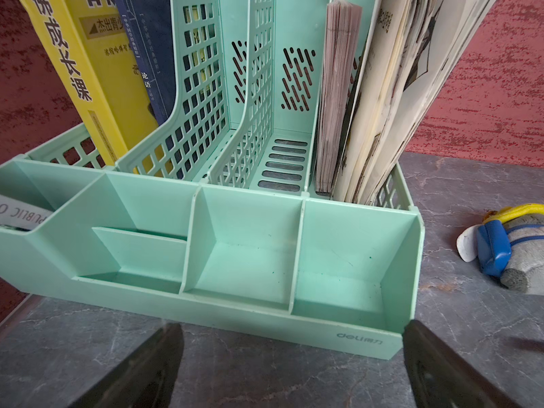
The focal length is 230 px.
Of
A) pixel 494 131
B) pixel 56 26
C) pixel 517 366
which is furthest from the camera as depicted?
pixel 494 131

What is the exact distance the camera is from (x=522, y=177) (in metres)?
0.327

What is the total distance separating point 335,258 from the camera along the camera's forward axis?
19.9cm

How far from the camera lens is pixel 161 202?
0.652 feet

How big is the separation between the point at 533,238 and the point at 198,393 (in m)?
0.299

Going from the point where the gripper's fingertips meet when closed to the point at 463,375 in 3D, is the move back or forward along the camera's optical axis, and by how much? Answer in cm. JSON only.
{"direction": "back", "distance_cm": 3.6}

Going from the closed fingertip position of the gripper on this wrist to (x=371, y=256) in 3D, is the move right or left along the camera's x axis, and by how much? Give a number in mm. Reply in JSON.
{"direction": "right", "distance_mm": 76}

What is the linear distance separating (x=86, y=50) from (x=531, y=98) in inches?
22.51

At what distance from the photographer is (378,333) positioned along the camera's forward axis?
146mm

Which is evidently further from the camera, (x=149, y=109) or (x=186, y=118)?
(x=186, y=118)

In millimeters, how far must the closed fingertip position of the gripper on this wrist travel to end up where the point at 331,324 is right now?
69

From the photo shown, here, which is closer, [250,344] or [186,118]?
[250,344]

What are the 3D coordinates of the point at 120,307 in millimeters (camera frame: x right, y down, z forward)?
(-125, 81, 202)

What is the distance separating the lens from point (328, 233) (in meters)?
0.180

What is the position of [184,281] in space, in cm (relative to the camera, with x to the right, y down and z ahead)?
(-6.3, 5.3, 17.3)

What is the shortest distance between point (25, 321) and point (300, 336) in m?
0.224

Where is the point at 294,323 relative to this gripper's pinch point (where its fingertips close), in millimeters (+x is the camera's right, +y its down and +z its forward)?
(8, 28, 65)

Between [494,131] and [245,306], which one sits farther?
[494,131]

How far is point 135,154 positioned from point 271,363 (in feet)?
0.669

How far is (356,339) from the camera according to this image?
157 millimetres

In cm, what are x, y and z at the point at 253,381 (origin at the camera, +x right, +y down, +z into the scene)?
(-1.3, 11.9, 16.6)

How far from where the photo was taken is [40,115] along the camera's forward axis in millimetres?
258

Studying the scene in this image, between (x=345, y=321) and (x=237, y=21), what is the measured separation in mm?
380

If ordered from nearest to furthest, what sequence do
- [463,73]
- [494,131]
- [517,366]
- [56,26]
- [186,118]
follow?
[517,366], [56,26], [186,118], [463,73], [494,131]

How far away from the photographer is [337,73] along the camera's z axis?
208 mm

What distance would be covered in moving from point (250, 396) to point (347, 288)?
0.109 meters

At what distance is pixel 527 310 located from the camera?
191 millimetres
